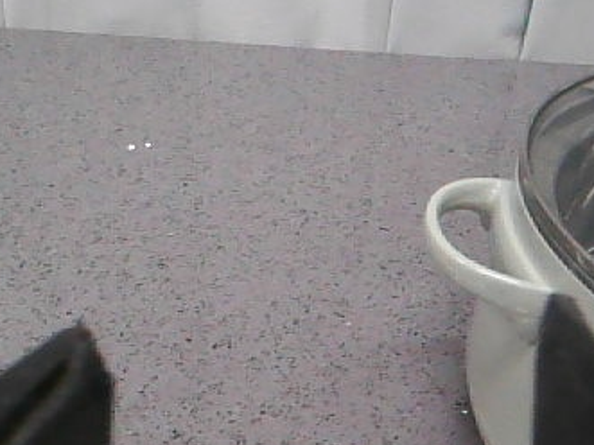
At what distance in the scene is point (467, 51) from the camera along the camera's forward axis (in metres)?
0.761

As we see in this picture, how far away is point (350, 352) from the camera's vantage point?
44.9 centimetres

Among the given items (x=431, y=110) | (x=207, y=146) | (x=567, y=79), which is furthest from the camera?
(x=567, y=79)

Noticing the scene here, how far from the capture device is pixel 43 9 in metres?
0.750

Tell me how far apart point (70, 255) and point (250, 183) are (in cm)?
12.7

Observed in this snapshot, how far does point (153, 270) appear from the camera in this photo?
49.9 centimetres

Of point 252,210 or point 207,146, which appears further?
point 207,146

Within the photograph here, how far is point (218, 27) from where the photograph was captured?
0.757m

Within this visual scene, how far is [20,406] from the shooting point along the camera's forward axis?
0.092m

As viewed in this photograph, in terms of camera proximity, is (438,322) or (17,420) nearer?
(17,420)

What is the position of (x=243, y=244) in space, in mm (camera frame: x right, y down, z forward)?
(-32, 13, 521)

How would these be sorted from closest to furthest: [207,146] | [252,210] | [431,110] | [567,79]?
[252,210] < [207,146] < [431,110] < [567,79]

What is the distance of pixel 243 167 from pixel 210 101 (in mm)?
97

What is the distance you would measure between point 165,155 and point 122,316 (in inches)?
6.51

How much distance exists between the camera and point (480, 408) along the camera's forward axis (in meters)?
0.365

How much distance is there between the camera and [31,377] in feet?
0.320

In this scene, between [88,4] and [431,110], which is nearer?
[431,110]

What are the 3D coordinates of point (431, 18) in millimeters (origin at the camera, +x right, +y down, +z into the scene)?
(115, -174, 743)

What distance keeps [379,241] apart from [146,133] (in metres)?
0.197

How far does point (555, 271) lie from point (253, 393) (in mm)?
178

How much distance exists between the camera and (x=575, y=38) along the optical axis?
0.748 m

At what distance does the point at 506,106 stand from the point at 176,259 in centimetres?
31.3

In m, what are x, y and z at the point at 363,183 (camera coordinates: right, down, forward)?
(0.044, -0.026, 0.582)
